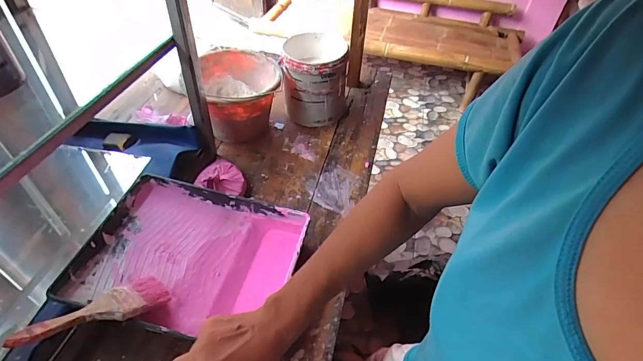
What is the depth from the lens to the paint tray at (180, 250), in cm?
68.0
